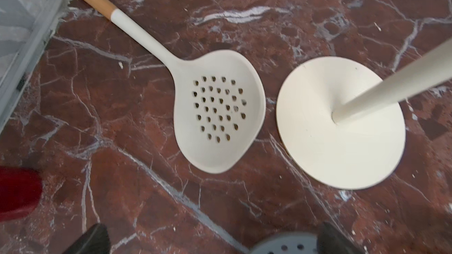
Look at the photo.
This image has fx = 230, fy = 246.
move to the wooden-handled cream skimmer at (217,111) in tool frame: Right 4 mm, down 24 mm, forward 147 mm.
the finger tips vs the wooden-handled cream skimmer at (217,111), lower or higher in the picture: Lower.
